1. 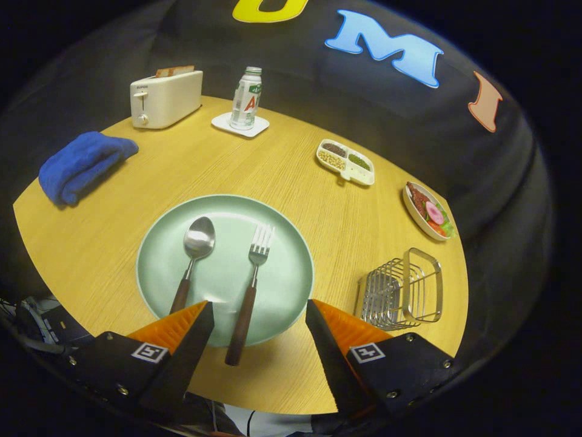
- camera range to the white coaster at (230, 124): 41.9 centimeters.
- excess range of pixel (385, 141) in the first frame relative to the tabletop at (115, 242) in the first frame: 34.5 centimeters.
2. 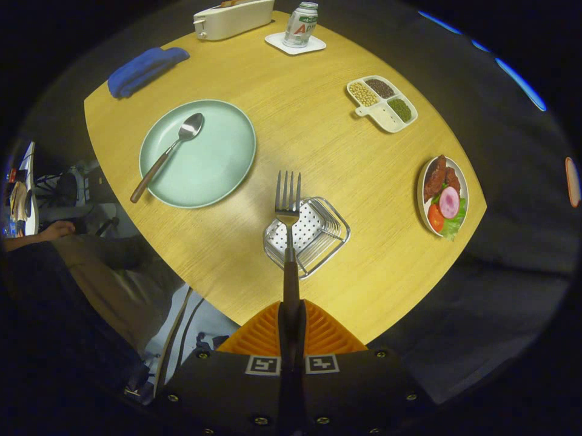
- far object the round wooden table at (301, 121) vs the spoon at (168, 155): The round wooden table.
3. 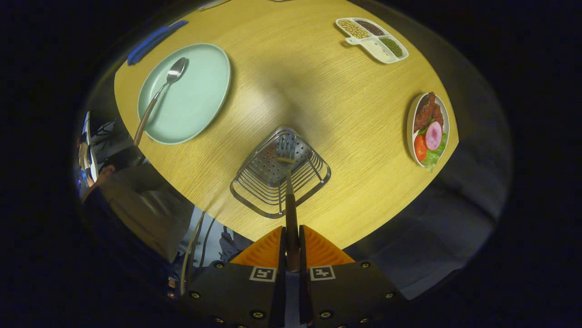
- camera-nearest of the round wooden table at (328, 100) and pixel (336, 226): The round wooden table at (328, 100).
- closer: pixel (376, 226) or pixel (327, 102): Pixel (327, 102).
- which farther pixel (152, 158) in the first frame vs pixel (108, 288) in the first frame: Pixel (152, 158) in the first frame.
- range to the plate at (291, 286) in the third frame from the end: 21.4 centimeters.
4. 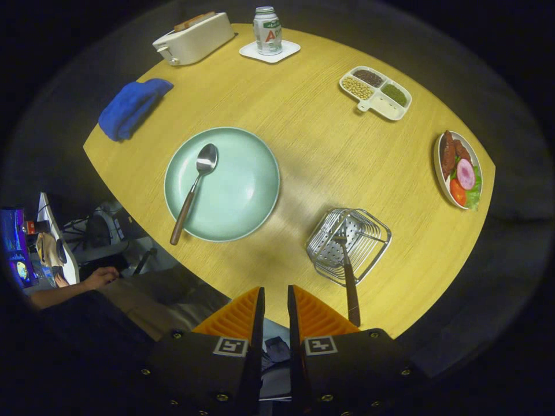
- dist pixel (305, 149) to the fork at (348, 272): 23.3 centimeters.
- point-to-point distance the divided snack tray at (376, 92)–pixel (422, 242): 36.6 centimeters.
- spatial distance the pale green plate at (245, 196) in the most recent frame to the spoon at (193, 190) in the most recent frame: 8.8 centimeters.
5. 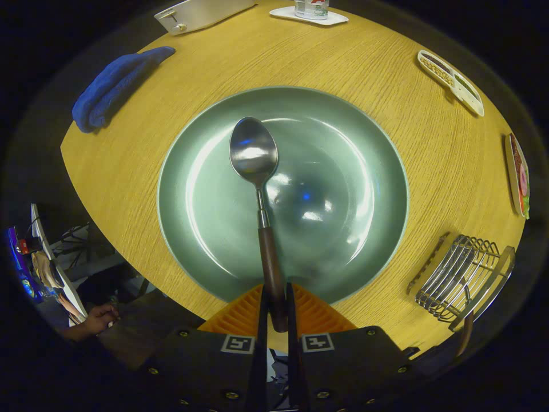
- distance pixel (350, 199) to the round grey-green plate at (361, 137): 6.2 centimeters.
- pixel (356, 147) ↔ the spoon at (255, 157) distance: 8.6 centimeters.
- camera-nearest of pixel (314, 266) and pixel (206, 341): Pixel (206, 341).
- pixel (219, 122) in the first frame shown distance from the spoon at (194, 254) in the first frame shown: 40.2 centimeters.
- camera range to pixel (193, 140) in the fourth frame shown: 29.1 centimeters.
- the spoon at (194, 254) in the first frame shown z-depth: 19.8 centimeters.
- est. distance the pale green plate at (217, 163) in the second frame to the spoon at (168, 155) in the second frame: 8.8 centimeters.
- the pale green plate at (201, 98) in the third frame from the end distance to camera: 17.7 centimeters.
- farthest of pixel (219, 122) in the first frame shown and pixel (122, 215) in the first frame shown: Pixel (219, 122) in the first frame shown.
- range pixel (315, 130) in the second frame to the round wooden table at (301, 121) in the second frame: 3.1 centimeters.
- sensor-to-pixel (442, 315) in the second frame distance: 40.8 centimeters.
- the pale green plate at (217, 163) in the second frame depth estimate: 29.5 centimeters.
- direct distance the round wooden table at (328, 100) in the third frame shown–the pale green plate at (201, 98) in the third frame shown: 20.7 centimeters.
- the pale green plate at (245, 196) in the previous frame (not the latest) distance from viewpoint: 30.8 centimeters.
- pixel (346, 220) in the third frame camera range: 32.4 centimeters.
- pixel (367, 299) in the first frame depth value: 22.5 centimeters.
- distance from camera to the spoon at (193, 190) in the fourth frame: 29.1 centimeters.
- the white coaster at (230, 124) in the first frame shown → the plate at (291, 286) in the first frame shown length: 43.1 centimeters.
